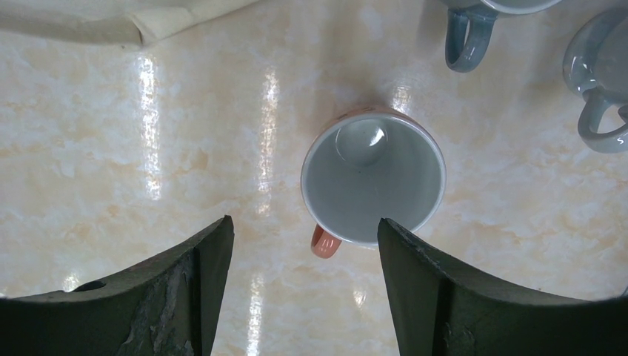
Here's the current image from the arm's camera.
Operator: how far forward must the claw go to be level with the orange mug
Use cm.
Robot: 8 cm
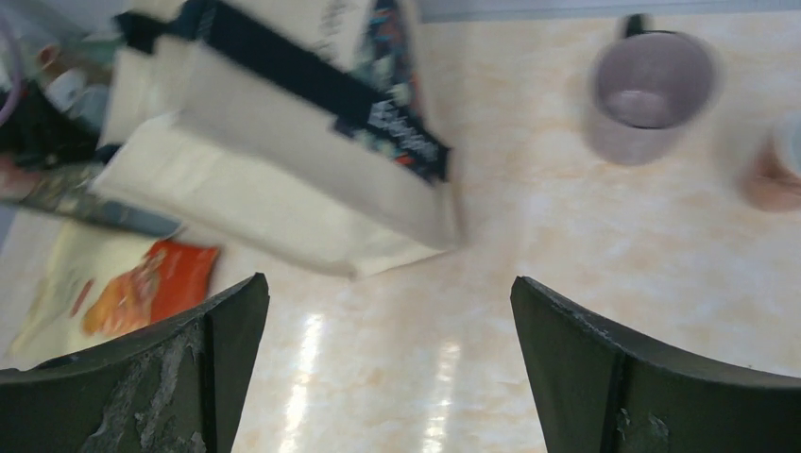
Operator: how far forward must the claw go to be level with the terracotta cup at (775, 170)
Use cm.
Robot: 14 cm
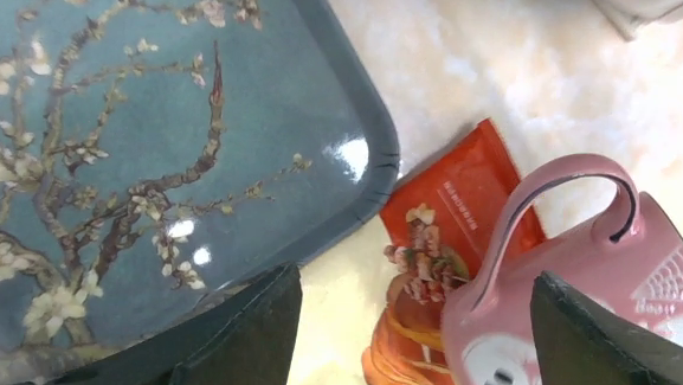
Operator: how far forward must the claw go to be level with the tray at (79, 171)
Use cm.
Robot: 8 cm
